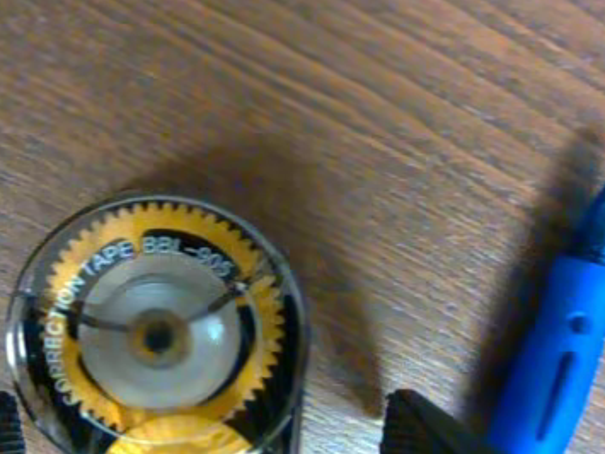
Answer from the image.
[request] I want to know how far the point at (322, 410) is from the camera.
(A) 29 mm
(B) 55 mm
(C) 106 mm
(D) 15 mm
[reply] (C) 106 mm
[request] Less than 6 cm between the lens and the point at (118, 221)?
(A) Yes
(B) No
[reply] (B) No
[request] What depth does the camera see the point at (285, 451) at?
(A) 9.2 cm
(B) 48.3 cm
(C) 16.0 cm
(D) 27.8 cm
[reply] (A) 9.2 cm
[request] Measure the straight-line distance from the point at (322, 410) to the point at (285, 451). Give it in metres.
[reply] 0.016 m
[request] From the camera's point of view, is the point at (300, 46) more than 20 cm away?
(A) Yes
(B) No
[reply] (B) No
